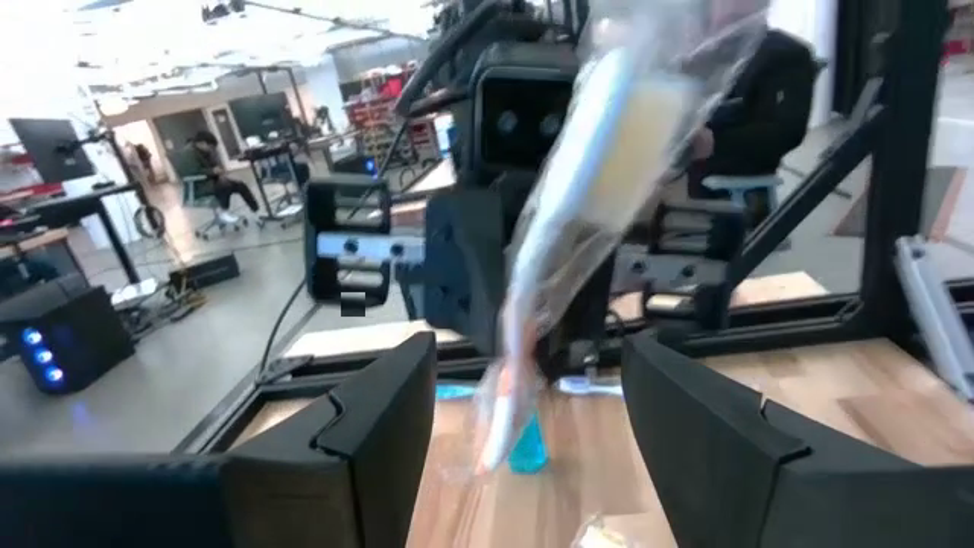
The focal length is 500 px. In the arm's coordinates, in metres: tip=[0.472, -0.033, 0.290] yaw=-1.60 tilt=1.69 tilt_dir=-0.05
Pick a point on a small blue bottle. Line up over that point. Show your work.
Small blue bottle: at (528, 455)
Where the gripper would land: (535, 364)
Offset right in the picture ≈ -0.011 m
Offset up in the picture ≈ 0.285 m (as if seen from straight overhead; perspective puts the point's pixel below the landing spot)
Picture right, in the arm's axes = (cos(yaw), sin(yaw)) = (cos(-1.60), sin(-1.60)) = (-0.029, -1.000)
Picture up, in the arm's axes = (-sin(yaw), cos(yaw)) = (1.000, -0.029)
Move = offset right * picture right + offset up * picture up = -0.011 * (-0.029, -1.000) + 0.285 * (1.000, -0.029) = (0.285, 0.003) m
Target = tip + move = (0.472, -0.033) + (0.285, 0.003) = (0.757, -0.030) m
Distance to move = sqrt(0.285^2 + 0.003^2) = 0.285 m
Lined up to begin with (within 0.02 m)? 0.285 >= 0.02, so no
